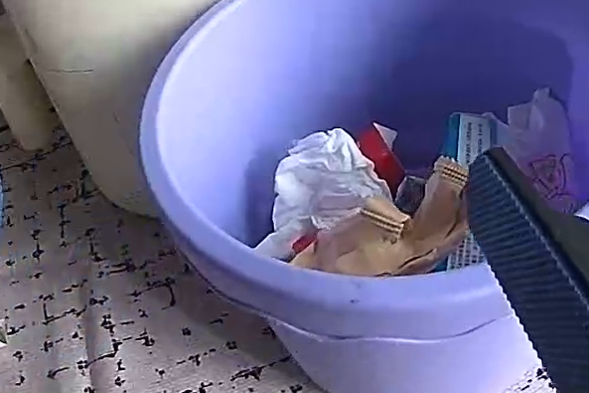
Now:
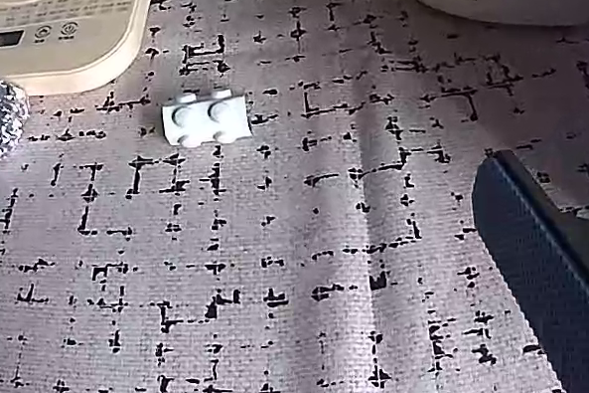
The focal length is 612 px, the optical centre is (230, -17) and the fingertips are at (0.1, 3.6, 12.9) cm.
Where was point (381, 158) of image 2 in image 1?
[99, 350]
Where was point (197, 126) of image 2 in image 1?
out of view
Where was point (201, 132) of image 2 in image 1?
out of view
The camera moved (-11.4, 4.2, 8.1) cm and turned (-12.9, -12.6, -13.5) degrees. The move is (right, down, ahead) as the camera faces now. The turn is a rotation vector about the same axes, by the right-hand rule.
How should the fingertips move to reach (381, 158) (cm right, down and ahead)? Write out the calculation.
Match in image 1: (99, 350)
Lens distortion: too large to triangulate
Depth ≈ 27.4 cm
Right of the camera ≈ 7.2 cm
Down from the camera ≈ 8.3 cm
Offset = (right, down, depth) - fingertips = (7.2, 8.3, 27.4) - (0.1, 3.6, 12.9) = (7.1, 4.7, 14.5) cm
Between the fingers? no
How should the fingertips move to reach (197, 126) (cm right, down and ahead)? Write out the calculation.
Match in image 1: out of view, so can't triangulate
Depth ≈ 29.3 cm
Right of the camera ≈ -1.6 cm
Down from the camera ≈ 7.0 cm
Offset = (right, down, depth) - fingertips = (-1.6, 7.0, 29.3) - (0.1, 3.6, 12.9) = (-1.7, 3.4, 16.4) cm
Between the fingers? no
